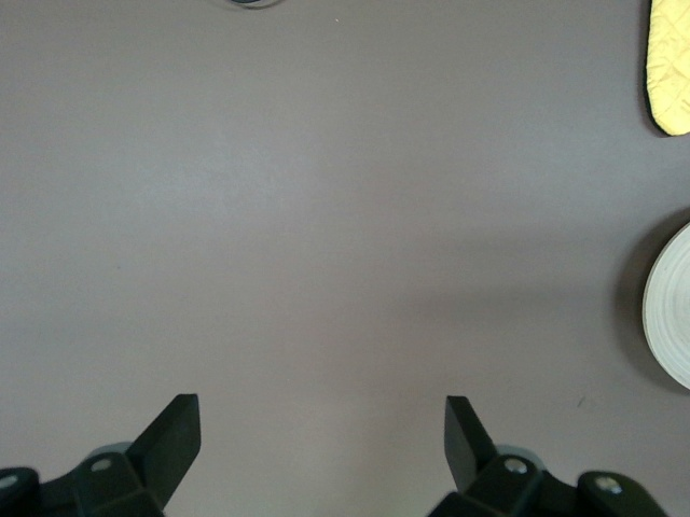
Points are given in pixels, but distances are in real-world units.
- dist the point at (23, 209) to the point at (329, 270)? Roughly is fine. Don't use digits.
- nineteen inches
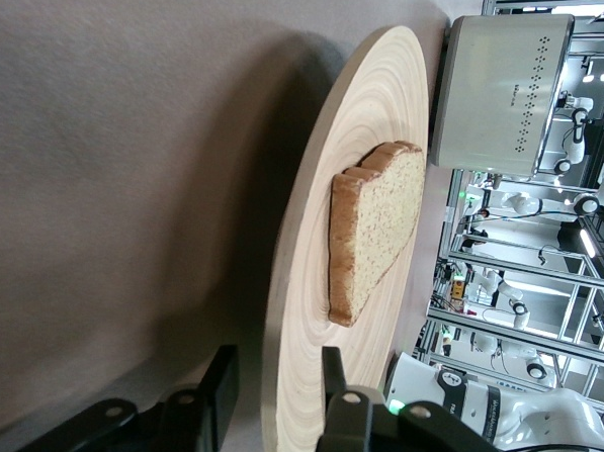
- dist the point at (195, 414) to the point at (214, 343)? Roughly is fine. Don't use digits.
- three inches
